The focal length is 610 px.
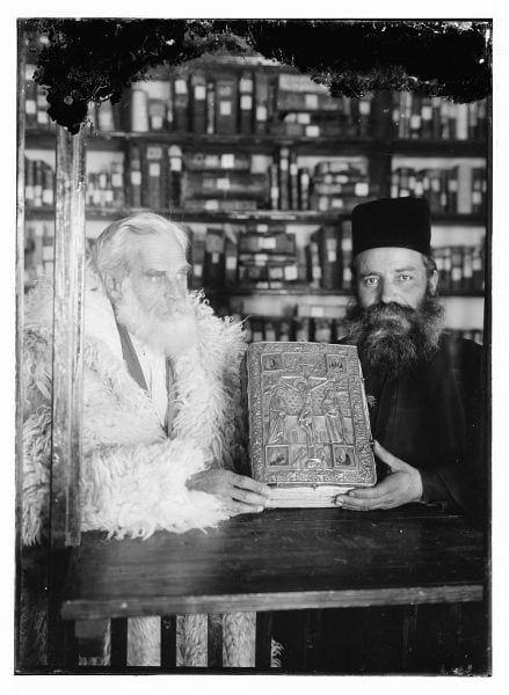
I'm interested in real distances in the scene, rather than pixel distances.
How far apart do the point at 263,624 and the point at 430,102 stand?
225 centimetres

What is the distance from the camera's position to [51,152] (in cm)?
253

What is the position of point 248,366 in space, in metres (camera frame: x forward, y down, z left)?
(1.46, 0.05, 0.01)

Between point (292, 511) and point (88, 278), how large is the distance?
717 mm

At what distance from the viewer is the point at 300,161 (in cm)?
285

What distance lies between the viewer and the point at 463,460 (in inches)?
59.9

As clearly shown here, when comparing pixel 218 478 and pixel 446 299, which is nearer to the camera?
pixel 218 478

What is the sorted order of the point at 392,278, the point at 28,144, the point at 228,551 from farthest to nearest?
the point at 28,144, the point at 392,278, the point at 228,551

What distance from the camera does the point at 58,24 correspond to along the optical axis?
4.50 ft

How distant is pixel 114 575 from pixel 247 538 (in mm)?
271

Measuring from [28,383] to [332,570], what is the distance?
2.49ft

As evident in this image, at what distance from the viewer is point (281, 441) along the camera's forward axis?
136cm

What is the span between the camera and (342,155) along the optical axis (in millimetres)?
2836

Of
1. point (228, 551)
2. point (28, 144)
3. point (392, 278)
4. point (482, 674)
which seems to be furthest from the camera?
point (28, 144)

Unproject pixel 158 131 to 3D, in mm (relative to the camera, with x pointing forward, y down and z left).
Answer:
(2506, -882, 393)

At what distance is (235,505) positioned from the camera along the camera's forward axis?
1305 millimetres

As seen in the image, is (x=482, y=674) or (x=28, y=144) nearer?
(x=482, y=674)

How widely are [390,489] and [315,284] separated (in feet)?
5.15

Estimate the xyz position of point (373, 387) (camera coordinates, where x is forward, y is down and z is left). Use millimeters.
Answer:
(1716, 112, -334)

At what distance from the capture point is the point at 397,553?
1.18 metres

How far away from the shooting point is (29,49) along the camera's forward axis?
1375 millimetres

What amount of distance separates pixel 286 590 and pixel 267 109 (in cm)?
215

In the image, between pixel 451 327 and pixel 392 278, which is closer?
pixel 392 278
